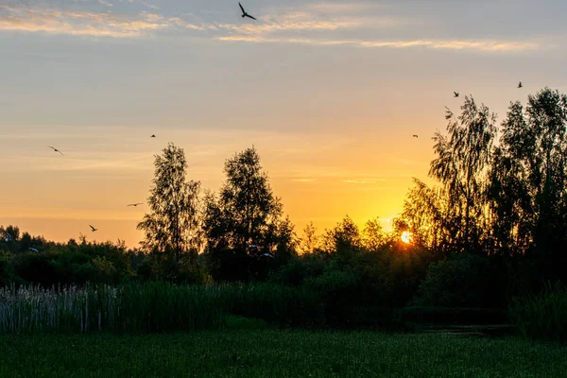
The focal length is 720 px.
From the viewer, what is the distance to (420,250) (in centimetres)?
6744

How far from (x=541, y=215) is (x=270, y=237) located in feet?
88.0

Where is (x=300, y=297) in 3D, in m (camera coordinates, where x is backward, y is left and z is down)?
(-44.62, -1.02, 6.70)

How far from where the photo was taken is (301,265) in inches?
2451

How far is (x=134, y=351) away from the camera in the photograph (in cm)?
2369

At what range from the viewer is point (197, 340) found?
27.5 metres

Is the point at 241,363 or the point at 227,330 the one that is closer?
the point at 241,363

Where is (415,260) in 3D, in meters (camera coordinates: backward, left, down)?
(-66.50, -12.17, 6.59)

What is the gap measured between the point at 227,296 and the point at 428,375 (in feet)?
79.5

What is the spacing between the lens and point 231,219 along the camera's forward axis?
73688 mm

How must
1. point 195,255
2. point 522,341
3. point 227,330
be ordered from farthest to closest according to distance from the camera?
1. point 195,255
2. point 227,330
3. point 522,341

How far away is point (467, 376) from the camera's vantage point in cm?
1817

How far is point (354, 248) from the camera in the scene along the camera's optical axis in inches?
3027

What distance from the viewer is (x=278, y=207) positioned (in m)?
76.0

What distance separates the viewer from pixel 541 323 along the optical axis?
30.9 meters

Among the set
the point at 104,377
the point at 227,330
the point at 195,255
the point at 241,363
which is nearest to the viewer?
the point at 104,377

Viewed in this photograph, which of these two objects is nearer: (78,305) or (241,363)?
(241,363)

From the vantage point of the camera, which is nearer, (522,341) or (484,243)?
(522,341)

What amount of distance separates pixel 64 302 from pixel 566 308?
872 inches

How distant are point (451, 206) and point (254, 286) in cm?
3017

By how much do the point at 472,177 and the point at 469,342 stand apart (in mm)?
41064

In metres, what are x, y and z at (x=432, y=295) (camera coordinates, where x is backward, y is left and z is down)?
(-60.47, -12.50, 8.93)

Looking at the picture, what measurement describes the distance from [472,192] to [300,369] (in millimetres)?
51851
